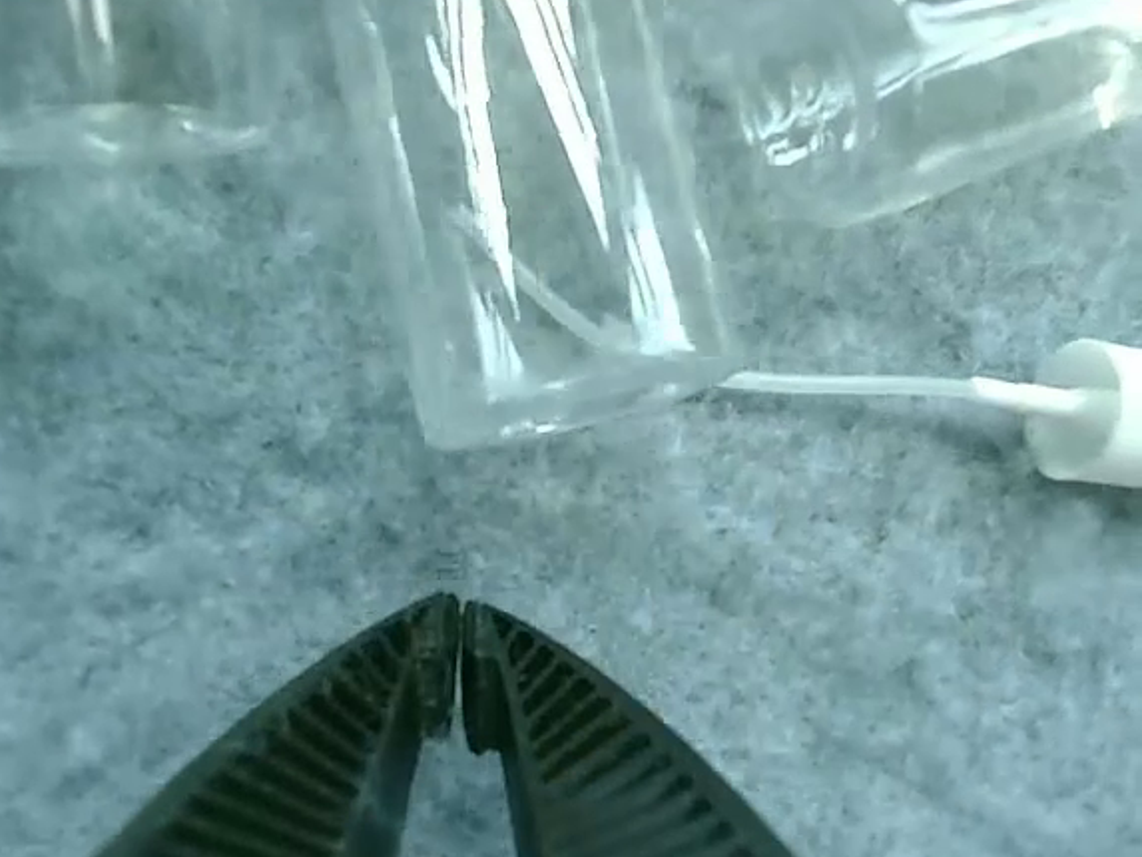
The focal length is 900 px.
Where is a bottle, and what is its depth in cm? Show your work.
Pixel: (525, 144)
Edges: (380, 218), (691, 145)
Apparent span = sqrt((691 - 380)^2 + (218 - 145)^2) = 319 px
Real span: about 5.2 cm
Depth = focal length * real span / apparent span = 900 * 5.2 / 319 = 14.7 cm
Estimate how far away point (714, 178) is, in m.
0.15
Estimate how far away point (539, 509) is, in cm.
13.6
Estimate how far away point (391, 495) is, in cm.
13.2
